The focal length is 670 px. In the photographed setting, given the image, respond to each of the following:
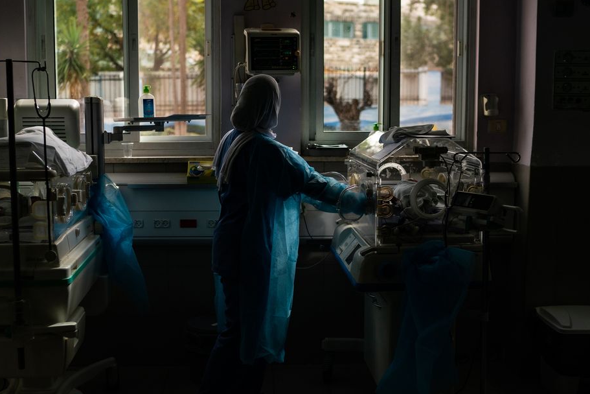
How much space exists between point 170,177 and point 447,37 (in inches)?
67.3

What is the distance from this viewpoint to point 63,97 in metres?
3.57

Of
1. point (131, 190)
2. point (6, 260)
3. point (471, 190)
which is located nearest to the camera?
point (6, 260)

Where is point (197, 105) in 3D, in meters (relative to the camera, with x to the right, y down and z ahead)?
(-0.54, -0.51, 3.66)

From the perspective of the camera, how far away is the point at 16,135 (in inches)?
97.3

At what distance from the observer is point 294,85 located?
343 cm

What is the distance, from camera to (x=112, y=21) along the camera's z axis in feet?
11.6

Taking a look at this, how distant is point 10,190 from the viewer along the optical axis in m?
2.24

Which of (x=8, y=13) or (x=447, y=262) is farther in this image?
(x=8, y=13)

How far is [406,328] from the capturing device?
8.09 ft

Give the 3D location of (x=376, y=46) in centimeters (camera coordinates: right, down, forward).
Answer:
(44, -82, 364)

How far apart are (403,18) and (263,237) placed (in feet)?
5.57

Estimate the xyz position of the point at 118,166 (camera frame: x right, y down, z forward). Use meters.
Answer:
(-0.92, -0.16, 3.43)

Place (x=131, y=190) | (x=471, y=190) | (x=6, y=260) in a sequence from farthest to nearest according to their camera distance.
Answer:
(x=131, y=190) → (x=471, y=190) → (x=6, y=260)

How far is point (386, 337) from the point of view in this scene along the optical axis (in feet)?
8.91

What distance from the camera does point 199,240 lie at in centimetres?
325

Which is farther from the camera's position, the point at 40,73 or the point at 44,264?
the point at 40,73

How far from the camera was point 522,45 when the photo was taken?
3.37 metres

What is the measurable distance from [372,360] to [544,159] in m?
1.29

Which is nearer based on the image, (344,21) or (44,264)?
(44,264)

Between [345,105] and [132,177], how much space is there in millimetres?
1213

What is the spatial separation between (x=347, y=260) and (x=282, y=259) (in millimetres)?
275

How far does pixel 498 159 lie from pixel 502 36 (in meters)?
0.63
